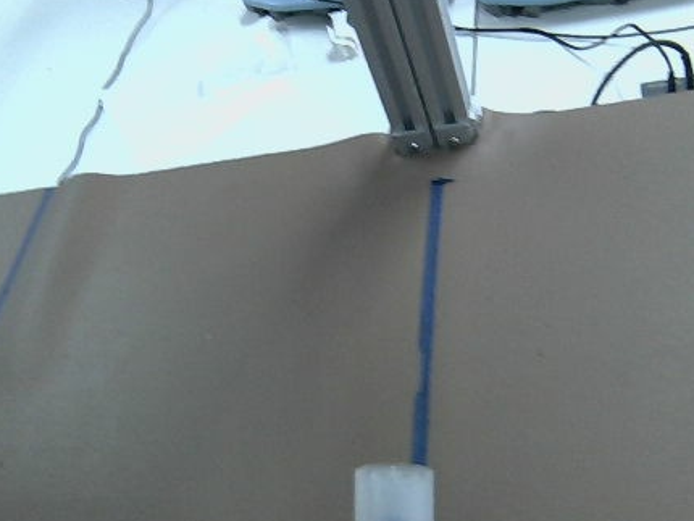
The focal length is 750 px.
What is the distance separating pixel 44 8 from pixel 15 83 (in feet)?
0.63

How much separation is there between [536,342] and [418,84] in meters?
0.21

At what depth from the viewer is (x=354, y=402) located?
0.49 metres

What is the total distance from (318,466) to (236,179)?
290 millimetres

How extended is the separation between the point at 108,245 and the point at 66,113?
439 millimetres

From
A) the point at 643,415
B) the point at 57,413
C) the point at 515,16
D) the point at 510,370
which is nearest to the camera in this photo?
the point at 643,415

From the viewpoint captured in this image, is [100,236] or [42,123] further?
[42,123]

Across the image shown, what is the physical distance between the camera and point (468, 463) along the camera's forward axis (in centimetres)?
43.9

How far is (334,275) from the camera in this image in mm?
559

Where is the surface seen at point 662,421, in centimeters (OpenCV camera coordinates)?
(17.5, 9.0, 41.8)

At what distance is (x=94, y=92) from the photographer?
1028mm

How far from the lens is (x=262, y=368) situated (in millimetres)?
528

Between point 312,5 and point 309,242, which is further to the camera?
point 312,5

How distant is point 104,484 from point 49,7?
98.5cm

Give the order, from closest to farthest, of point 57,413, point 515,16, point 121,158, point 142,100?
point 57,413, point 515,16, point 121,158, point 142,100

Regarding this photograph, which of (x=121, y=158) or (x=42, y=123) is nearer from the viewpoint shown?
(x=121, y=158)

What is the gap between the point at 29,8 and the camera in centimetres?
125.8

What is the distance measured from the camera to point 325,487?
0.46 meters

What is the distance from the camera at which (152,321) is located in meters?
0.59

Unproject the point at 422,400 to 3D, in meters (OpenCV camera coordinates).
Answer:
(0.048, 0.089, 0.473)

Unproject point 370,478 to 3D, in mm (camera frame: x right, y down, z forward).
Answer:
(5, 42, 144)

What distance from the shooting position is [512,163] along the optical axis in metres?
0.57

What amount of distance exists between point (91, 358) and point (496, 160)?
1.159ft
